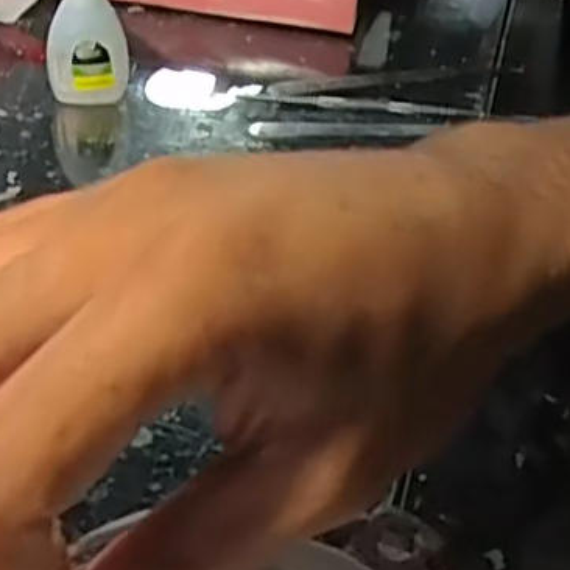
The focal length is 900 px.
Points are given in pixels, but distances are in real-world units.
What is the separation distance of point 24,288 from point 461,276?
3.15 inches

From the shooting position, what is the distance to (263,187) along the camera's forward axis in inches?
6.16

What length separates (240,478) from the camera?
0.165 meters

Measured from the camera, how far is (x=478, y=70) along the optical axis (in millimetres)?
470

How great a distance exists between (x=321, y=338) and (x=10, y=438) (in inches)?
2.03

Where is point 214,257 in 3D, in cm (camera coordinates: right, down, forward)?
(-1.1, -0.4, 14.2)

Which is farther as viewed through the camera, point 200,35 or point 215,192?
point 200,35

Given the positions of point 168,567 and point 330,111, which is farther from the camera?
point 330,111

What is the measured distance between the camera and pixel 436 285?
0.551 feet

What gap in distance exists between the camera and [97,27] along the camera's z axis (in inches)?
15.33

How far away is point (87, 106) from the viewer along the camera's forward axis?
0.411 metres

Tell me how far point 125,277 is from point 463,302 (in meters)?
0.065

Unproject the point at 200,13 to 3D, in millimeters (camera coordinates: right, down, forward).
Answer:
(-49, -156, 507)

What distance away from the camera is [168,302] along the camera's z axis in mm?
140

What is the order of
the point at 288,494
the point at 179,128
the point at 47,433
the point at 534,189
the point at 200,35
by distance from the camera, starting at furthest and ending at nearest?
the point at 200,35 > the point at 179,128 > the point at 534,189 > the point at 288,494 > the point at 47,433

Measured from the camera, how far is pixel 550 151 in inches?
8.22

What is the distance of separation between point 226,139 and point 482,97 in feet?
0.448

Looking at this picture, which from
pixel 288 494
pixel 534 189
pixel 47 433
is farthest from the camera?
pixel 534 189

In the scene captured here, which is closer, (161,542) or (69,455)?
(69,455)

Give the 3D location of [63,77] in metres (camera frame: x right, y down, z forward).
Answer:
(-0.101, -0.094, 0.402)

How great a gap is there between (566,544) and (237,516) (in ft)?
3.754

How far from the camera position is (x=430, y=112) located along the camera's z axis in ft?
1.380

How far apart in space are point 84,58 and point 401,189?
0.860ft
